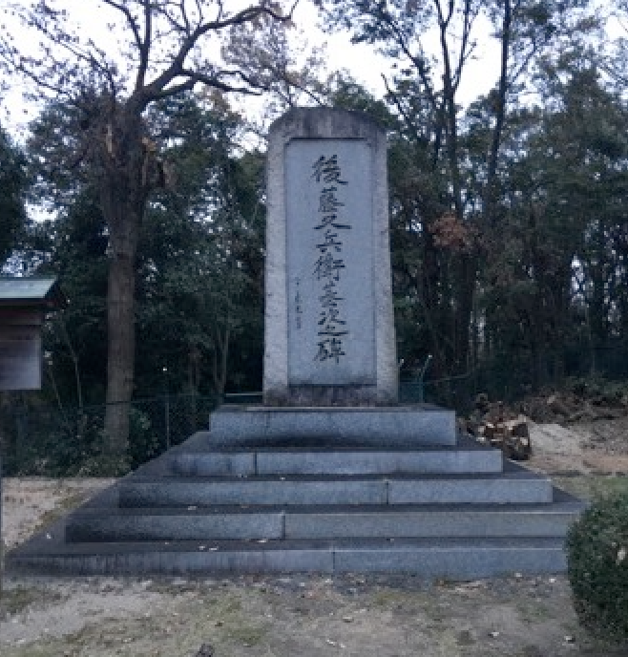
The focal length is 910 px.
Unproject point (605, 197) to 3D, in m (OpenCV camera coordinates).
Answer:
(7.16, -3.22, 22.38)

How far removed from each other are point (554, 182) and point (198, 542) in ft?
58.7

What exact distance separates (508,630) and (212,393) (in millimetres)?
16493

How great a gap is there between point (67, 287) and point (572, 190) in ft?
40.6

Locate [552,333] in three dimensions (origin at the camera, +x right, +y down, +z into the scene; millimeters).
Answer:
(7004, 154, 26781)

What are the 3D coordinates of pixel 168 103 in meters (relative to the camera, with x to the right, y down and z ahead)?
(-3.05, -4.71, 19.09)

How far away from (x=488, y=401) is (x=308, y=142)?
13199 mm

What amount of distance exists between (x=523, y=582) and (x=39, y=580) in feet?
10.1

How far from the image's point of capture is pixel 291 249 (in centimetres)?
841

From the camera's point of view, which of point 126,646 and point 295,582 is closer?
point 126,646

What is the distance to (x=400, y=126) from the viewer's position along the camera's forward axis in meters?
21.1

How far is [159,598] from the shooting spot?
17.8ft

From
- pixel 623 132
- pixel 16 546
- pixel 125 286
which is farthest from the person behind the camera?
pixel 623 132

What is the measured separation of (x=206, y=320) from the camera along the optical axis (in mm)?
17969

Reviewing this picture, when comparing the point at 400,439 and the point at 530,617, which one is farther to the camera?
the point at 400,439

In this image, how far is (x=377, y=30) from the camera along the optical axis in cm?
2047

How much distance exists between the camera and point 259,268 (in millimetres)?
20984

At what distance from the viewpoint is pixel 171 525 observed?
20.6ft

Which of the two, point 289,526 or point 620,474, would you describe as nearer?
point 289,526

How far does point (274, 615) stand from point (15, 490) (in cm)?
711

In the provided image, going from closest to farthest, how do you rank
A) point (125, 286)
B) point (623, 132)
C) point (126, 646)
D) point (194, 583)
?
point (126, 646) → point (194, 583) → point (125, 286) → point (623, 132)

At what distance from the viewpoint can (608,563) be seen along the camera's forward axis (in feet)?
13.8

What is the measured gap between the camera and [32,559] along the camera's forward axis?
5.99m
